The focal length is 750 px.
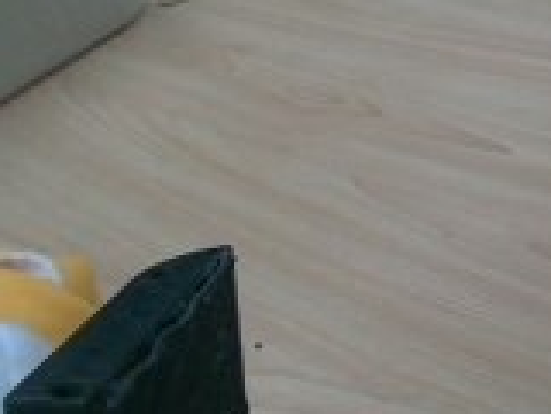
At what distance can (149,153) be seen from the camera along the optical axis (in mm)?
398

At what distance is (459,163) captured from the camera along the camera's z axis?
0.346 metres

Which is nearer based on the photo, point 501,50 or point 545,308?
point 545,308

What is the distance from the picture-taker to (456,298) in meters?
0.287

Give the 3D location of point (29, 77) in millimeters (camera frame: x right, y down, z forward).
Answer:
(-132, -71, 461)

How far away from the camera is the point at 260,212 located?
34.7 centimetres

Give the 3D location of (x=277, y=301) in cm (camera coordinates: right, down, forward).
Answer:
(0.2, 3.8, 30.5)

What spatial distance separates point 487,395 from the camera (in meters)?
0.251

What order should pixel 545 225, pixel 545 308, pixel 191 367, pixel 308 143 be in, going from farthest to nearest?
pixel 308 143 > pixel 545 225 > pixel 545 308 > pixel 191 367

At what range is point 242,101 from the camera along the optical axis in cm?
41.7

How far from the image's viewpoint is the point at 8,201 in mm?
388

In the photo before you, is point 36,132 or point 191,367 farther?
point 36,132

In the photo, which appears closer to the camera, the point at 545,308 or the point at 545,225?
the point at 545,308

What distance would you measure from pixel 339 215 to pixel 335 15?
0.182m

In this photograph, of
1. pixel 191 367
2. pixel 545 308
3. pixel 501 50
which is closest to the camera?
pixel 191 367

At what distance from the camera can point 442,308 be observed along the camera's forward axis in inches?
11.19

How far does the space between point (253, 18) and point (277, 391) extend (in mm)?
280

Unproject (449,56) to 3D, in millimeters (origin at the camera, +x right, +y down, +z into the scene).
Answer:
(97, -85, 414)

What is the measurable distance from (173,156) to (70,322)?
15.4 centimetres

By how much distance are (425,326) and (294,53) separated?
218mm

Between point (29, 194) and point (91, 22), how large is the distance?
0.135 metres

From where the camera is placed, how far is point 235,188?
365mm

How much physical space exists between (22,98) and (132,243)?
153 millimetres
